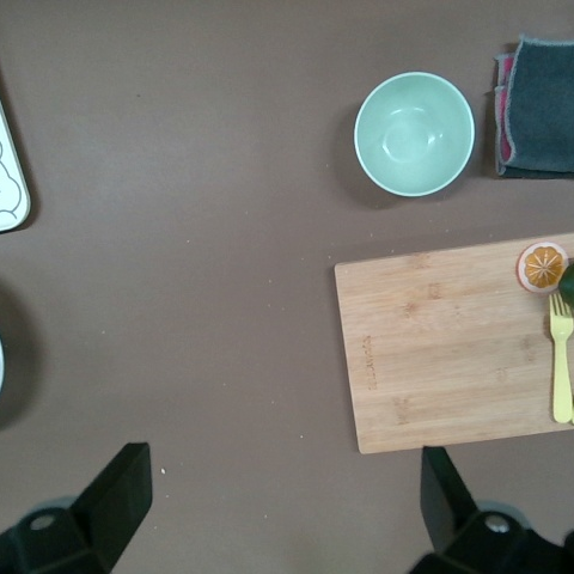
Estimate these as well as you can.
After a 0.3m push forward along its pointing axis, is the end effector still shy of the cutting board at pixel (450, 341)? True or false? true
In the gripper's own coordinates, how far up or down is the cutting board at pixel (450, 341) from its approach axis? down by 0.045m
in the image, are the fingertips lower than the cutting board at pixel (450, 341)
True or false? true
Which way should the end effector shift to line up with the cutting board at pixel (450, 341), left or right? right
